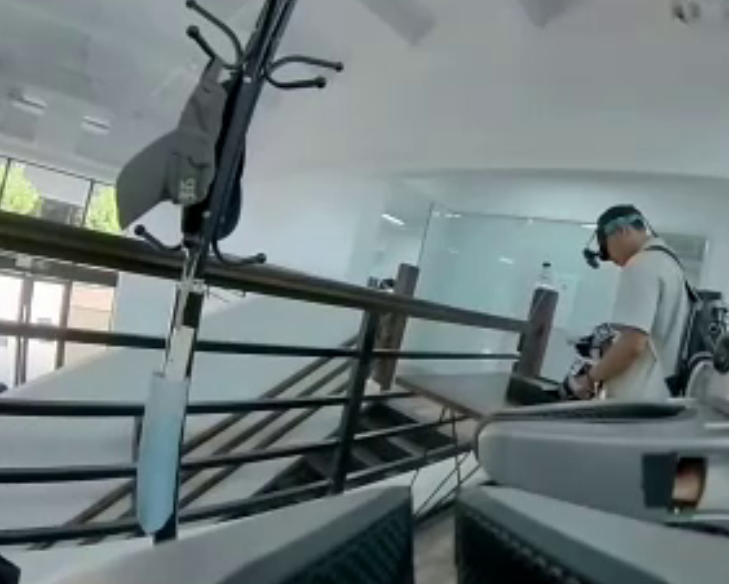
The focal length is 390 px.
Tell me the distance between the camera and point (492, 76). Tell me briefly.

Maybe 3.02 meters.

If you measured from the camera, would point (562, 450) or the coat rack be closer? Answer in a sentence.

The nearer one is point (562, 450).

